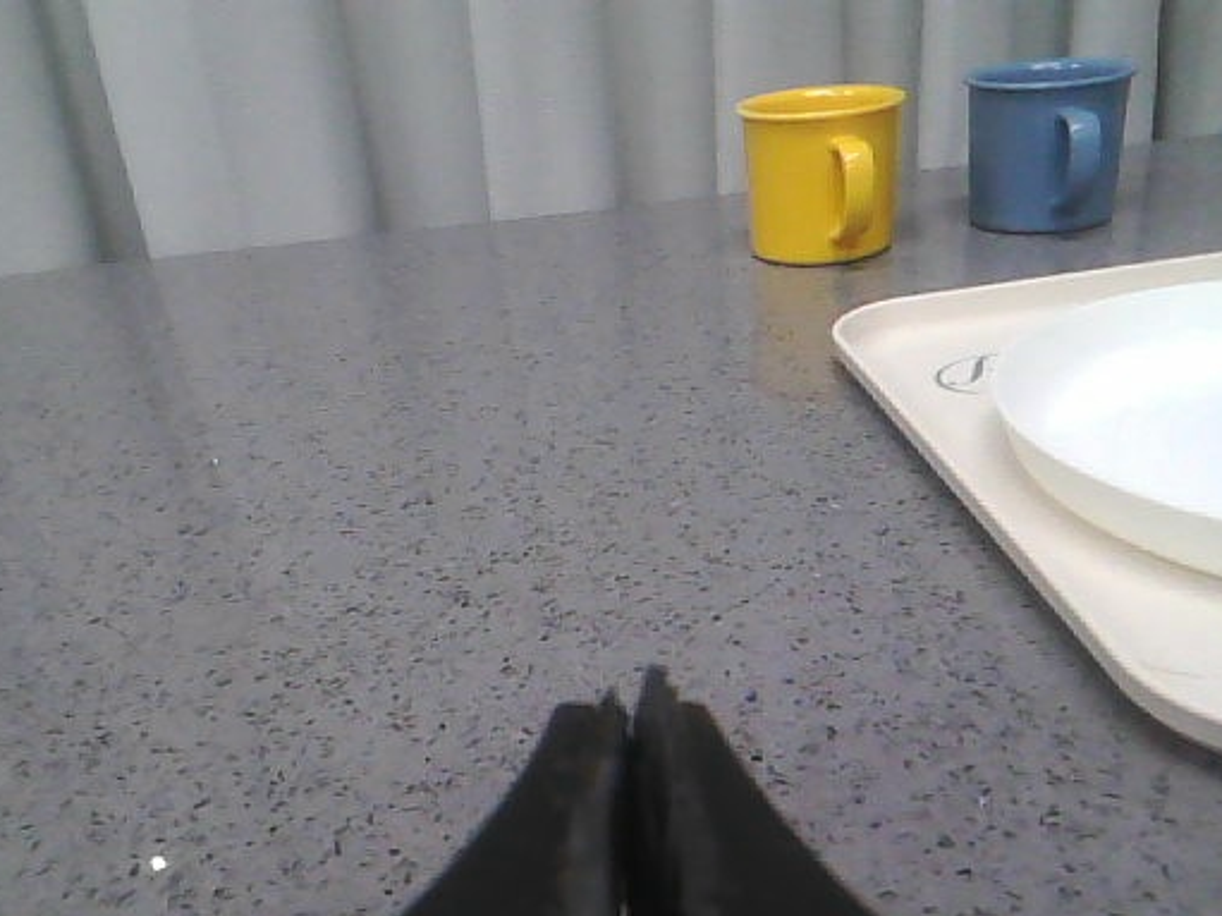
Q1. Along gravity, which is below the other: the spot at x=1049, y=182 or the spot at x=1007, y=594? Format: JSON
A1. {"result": "spot at x=1007, y=594"}

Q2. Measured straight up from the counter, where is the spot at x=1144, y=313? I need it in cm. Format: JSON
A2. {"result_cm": 1.8}

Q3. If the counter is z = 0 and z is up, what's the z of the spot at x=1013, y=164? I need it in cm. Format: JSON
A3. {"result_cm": 3.2}

